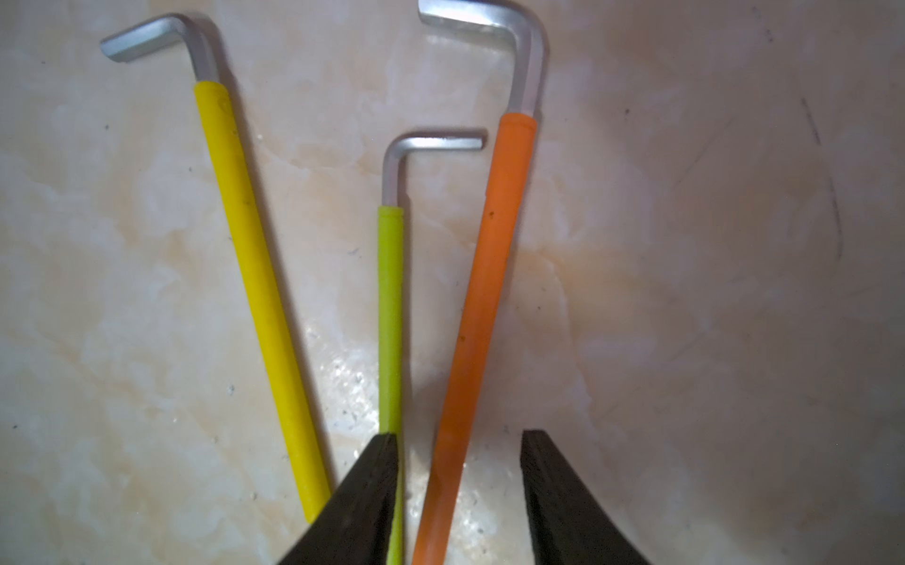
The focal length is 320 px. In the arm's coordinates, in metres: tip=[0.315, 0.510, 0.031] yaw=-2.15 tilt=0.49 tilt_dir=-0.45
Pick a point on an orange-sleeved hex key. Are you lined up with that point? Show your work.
Orange-sleeved hex key: pixel (514, 24)
Where the gripper would land: (455, 454)
Offset right in the picture ~ 0.017 m
Offset up in the picture ~ 0.125 m
Picture right, in the arm's axes = (cos(yaw), sin(yaw)) = (cos(-2.15), sin(-2.15)) = (-0.547, -0.837)
Picture up, in the arm's axes = (-sin(yaw), cos(yaw)) = (0.837, -0.547)
Move = offset right * picture right + offset up * picture up = 0.017 * (-0.547, -0.837) + 0.125 * (0.837, -0.547) = (0.095, -0.083) m
New position = tip + move = (0.315, 0.510) + (0.095, -0.083) = (0.410, 0.427) m
Length of the move = sqrt(0.095**2 + (-0.083)**2) = 0.126 m
Lined up (within 0.02 m)? 0.126 >= 0.02, so no
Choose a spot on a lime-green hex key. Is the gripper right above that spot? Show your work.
Lime-green hex key: pixel (429, 138)
Where the gripper would land: (455, 454)
Offset right in the picture ~ -0.009 m
Offset up in the picture ~ 0.092 m
Picture right, in the arm's axes = (cos(yaw), sin(yaw)) = (cos(-2.15), sin(-2.15)) = (-0.547, -0.837)
Picture up, in the arm's axes = (-sin(yaw), cos(yaw)) = (0.837, -0.547)
Move = offset right * picture right + offset up * picture up = -0.009 * (-0.547, -0.837) + 0.092 * (0.837, -0.547) = (0.082, -0.043) m
New position = tip + move = (0.315, 0.510) + (0.082, -0.043) = (0.397, 0.467) m
Length of the move = sqrt(0.082**2 + (-0.043)**2) = 0.093 m
Lined up (within 0.02 m)? 0.093 >= 0.02, so no
